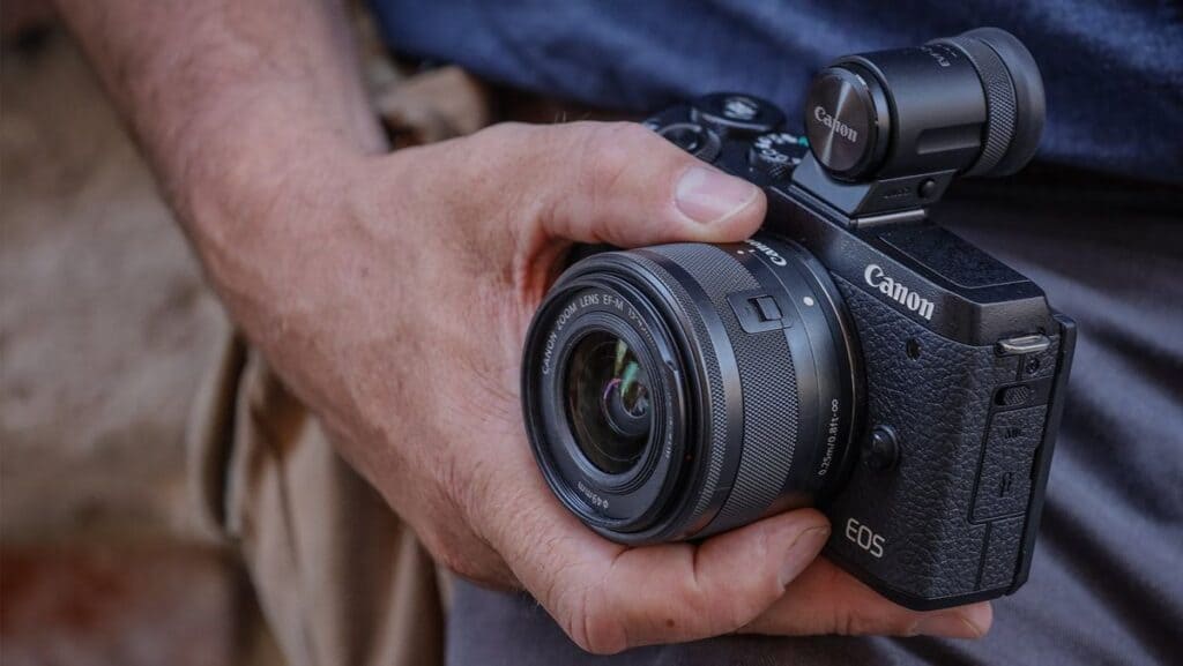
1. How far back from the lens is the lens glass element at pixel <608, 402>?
The depth is 19.3 in.
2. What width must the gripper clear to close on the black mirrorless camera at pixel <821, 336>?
Around 4.6 in, I'd say.
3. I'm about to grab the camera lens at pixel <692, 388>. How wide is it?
I'd estimate 2.4 in.
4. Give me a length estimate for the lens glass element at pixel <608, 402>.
I'd put the lens glass element at pixel <608, 402> at 1.2 in.
